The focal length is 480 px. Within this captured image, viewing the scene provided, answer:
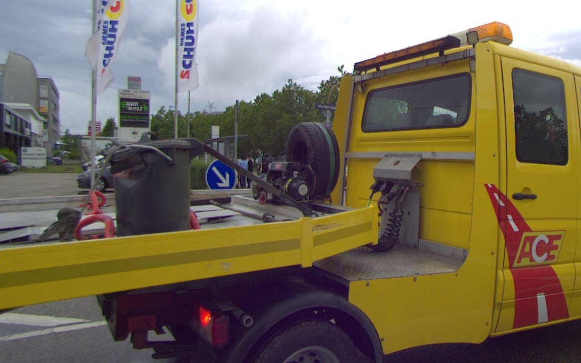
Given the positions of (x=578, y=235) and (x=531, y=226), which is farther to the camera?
(x=578, y=235)

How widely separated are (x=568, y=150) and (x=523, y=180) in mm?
576

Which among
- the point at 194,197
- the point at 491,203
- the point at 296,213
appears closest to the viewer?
the point at 296,213

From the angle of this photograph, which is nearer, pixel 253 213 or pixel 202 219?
pixel 202 219

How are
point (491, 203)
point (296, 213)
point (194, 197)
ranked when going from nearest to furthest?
point (296, 213), point (491, 203), point (194, 197)

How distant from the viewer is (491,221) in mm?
3030

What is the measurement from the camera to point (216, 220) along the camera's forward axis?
2990 millimetres

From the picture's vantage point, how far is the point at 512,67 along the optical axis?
10.2 feet

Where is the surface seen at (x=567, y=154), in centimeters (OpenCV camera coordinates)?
(209, -20, 341)

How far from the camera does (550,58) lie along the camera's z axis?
136 inches

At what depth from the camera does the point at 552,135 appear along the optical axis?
11.1ft

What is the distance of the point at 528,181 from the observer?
10.5ft

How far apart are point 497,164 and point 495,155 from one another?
0.21ft

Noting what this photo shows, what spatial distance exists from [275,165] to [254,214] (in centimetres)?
54

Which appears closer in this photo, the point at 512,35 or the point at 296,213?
the point at 296,213

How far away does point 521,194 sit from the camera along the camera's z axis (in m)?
3.11

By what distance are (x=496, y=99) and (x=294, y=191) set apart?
1.58m

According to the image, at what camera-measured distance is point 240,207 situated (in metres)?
3.31

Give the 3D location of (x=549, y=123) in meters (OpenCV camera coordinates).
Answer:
(1.94, -0.42, 3.41)

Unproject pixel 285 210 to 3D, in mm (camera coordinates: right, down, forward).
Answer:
(-26, 173, 3024)

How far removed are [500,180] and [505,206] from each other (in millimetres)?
175

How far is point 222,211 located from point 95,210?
0.72 meters

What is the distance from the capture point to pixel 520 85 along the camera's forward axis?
3084 millimetres
